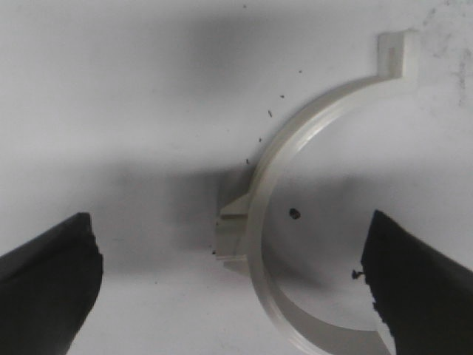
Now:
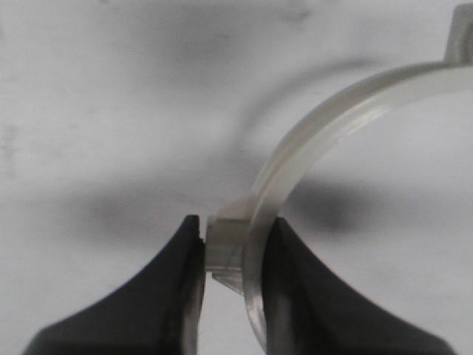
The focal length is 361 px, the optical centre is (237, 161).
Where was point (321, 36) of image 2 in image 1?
out of view
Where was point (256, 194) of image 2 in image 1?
moved
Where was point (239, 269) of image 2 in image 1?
moved
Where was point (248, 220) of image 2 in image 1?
moved
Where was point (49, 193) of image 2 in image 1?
out of view
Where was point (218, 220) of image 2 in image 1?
moved
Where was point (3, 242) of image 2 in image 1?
[447, 180]
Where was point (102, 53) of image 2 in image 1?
out of view
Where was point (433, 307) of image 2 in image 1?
out of view
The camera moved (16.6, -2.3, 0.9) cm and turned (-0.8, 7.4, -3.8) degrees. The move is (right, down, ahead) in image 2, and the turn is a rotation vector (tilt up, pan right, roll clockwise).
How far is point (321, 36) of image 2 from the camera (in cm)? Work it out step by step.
Same point in image 1: out of view, so can't triangulate
Depth by eye ≈ 15.1 cm
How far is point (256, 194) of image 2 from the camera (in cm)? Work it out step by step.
Same point in image 1: it moved, so can't triangulate
Depth by eye ≈ 11.9 cm
